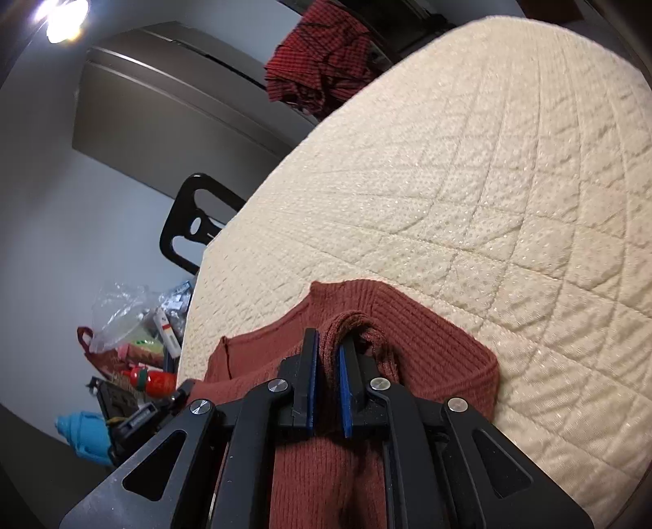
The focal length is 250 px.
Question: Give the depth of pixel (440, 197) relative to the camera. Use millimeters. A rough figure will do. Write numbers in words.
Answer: one hundred forty-three millimetres

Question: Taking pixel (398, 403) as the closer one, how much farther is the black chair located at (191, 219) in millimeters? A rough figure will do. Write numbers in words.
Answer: seven hundred seventeen millimetres

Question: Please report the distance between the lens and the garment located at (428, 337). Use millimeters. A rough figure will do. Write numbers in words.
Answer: one hundred nine millimetres

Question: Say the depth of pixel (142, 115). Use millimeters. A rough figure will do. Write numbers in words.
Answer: six hundred eighty-seven millimetres

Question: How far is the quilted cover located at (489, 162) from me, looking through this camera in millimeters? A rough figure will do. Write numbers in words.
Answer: one hundred nineteen millimetres

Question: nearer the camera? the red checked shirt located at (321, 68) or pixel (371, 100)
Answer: pixel (371, 100)

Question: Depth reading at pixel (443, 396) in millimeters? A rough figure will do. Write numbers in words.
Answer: ninety-two millimetres

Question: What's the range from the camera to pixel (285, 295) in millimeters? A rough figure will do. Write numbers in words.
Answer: two hundred forty-five millimetres

